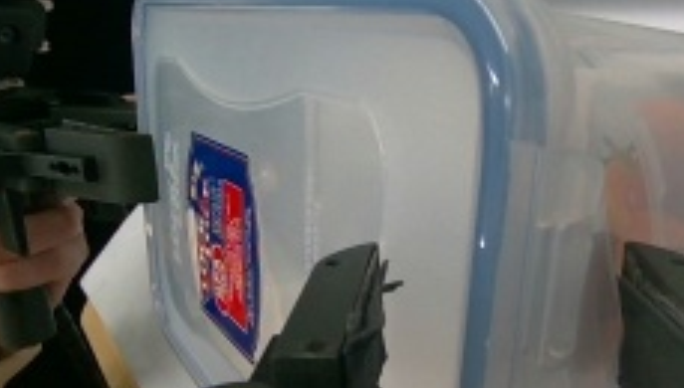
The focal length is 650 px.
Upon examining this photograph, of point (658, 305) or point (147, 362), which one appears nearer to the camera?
point (658, 305)

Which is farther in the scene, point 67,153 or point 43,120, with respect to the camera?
point 43,120

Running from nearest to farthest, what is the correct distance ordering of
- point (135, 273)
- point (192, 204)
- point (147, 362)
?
point (192, 204)
point (147, 362)
point (135, 273)

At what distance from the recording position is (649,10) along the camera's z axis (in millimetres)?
235

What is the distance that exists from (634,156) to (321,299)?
47 millimetres

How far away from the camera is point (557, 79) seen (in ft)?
0.245

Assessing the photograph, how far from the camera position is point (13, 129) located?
25.1 cm

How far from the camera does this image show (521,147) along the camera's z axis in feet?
0.239

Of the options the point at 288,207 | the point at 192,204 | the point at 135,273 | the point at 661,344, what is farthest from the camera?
the point at 135,273

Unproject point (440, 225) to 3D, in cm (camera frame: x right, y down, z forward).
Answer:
(1.4, 0.4, 8.8)

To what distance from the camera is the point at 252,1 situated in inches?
6.40

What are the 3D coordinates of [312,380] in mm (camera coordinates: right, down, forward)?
(-3, 20, 70)

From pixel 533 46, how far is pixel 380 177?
3.6 centimetres

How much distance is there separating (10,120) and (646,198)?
272 millimetres

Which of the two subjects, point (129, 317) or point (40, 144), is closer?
point (40, 144)

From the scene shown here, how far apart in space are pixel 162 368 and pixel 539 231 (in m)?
0.316

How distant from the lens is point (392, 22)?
95 millimetres

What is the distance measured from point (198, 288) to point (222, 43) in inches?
3.43

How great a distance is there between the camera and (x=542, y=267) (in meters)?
0.076

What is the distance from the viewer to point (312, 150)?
13.9 cm

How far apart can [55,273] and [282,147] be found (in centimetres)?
19.4

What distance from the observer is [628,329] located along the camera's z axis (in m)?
0.085

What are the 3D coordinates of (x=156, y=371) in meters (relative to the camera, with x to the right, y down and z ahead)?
(-0.098, 0.096, 0.360)
